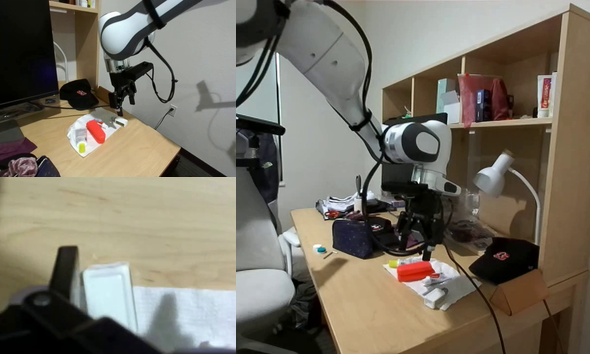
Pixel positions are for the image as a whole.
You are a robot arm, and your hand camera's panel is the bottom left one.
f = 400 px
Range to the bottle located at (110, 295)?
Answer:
273 millimetres from the camera.
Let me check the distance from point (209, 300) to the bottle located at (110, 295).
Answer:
It comes to 71 millimetres.
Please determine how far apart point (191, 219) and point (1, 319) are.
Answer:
~193 millimetres
